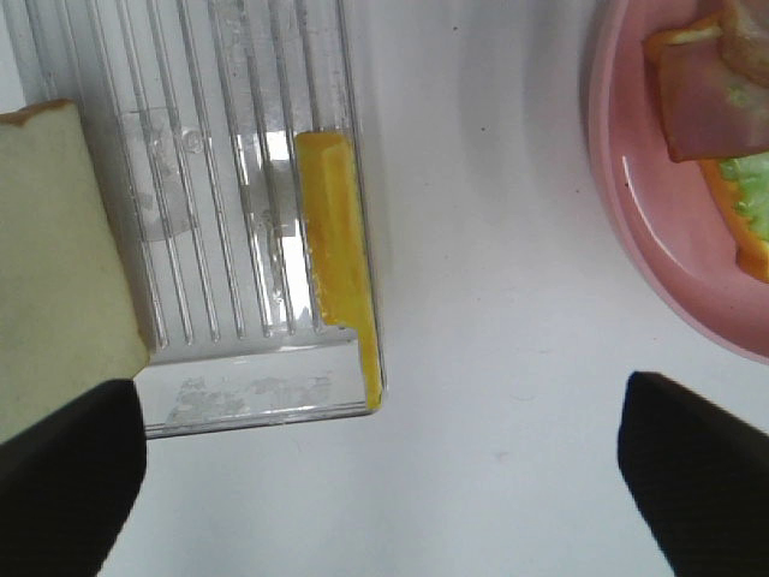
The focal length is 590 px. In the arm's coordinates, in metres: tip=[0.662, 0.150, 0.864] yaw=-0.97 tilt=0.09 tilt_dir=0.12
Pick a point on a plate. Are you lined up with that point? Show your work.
Plate: at (661, 207)
Going straight down, the gripper lands at: (370, 308)
Offset right in the picture ~ 0.119 m
Offset up in the picture ~ 0.020 m
Picture right, in the arm's axes = (cos(yaw), sin(yaw)) = (cos(-0.97), sin(-0.97)) = (0.565, -0.825)
Picture up, in the arm's axes = (-sin(yaw), cos(yaw)) = (0.825, 0.565)
Move = offset right * picture right + offset up * picture up = 0.119 * (0.565, -0.825) + 0.020 * (0.825, 0.565) = (0.084, -0.087) m
Target = tip + move = (0.662, 0.150) + (0.084, -0.087) = (0.746, 0.063) m
Distance to move = sqrt(0.084**2 + (-0.087)**2) = 0.121 m
Lined up (within 0.02 m)? 0.121 >= 0.02, so no
